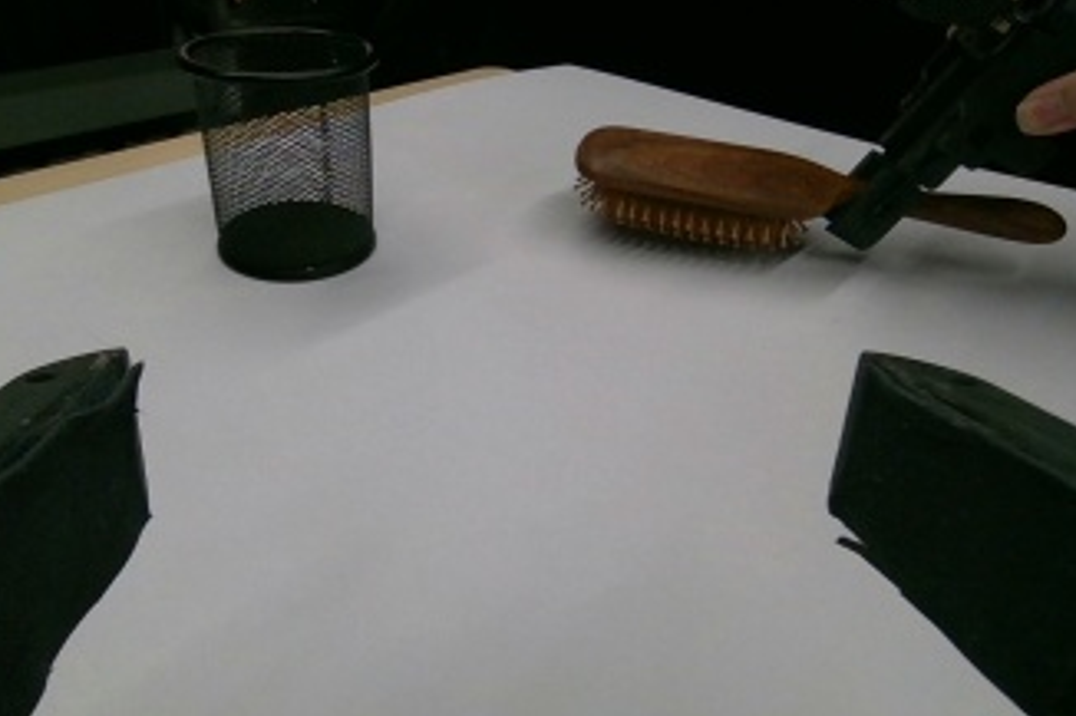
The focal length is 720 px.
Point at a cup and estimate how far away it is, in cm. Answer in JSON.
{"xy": [259, 150], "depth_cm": 31.4}
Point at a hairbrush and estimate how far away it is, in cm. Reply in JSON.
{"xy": [681, 186], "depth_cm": 36.0}
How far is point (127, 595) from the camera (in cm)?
20.8
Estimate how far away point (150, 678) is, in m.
0.187
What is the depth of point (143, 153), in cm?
53.9
